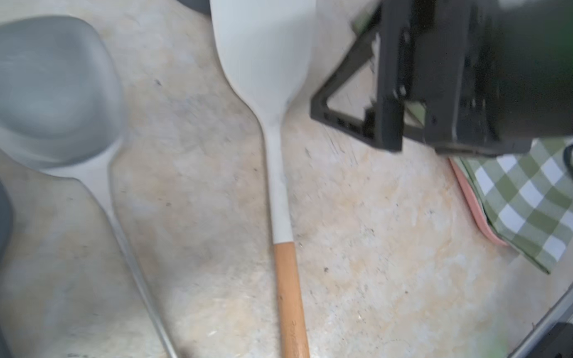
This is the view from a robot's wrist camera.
### Okay, the spot at pixel (522, 306) versus the spot at pixel (64, 121): which one's closer to the camera? Answer in a sentence.
It looks like the spot at pixel (64, 121) is nearer.

### What distance separates the spot at pixel (515, 248) from the camera? Give it in m. Answer in a sentence.
The spot at pixel (515, 248) sits about 0.295 m away.

### Find the real distance, not the image one, between the spot at pixel (522, 306) and the spot at pixel (515, 248). Give it in m. Tell me briefly.
0.065 m or so.

### How far off is the spot at pixel (147, 149) from the spot at pixel (86, 19)? Give it in m. Tell me briefly.
Best guess: 0.118 m.

### Is the distance from the camera to the spot at pixel (258, 327) smaller than the distance from the camera to the spot at pixel (437, 209)? (Y/N)
Y

### Now find how far the spot at pixel (437, 209) is from the spot at pixel (258, 327). Give it in m. Answer in a sentence.
They're about 0.215 m apart.

### Compute the depth of the spot at pixel (86, 19) in camera coordinates. Give it in m. Tell me briefly.
Looks like 0.240 m.

